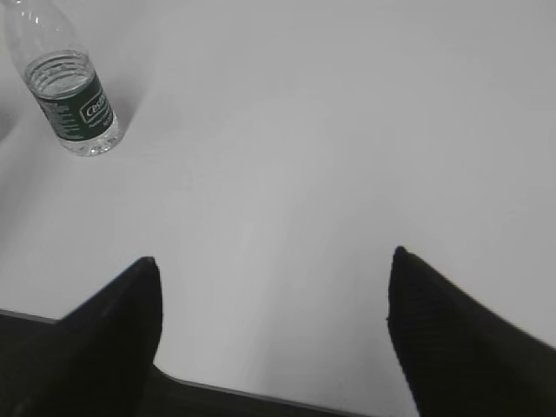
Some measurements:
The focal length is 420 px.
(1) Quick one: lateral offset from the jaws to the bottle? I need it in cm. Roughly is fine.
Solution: left 18
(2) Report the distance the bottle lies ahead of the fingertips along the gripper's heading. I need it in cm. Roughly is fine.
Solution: 27
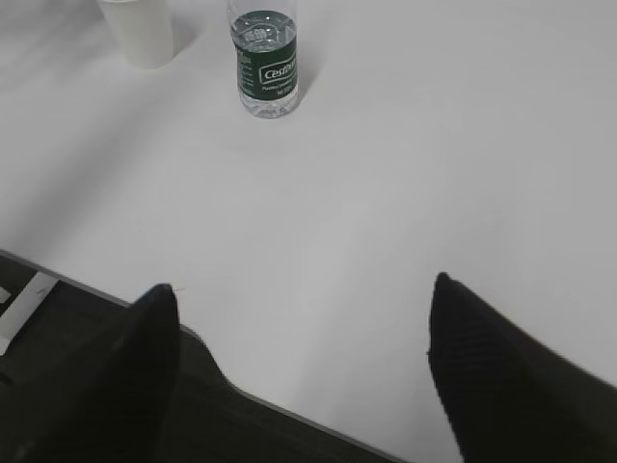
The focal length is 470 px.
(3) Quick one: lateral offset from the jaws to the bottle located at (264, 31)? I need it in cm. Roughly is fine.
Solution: left 3
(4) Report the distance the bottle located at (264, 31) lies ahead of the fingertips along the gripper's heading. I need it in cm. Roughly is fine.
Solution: 32
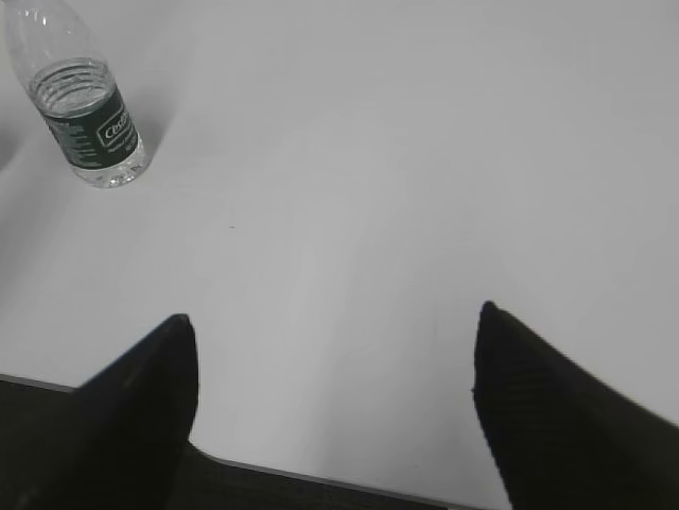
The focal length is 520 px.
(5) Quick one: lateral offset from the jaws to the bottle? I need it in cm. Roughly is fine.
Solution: left 18
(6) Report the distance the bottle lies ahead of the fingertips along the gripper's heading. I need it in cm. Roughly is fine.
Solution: 27
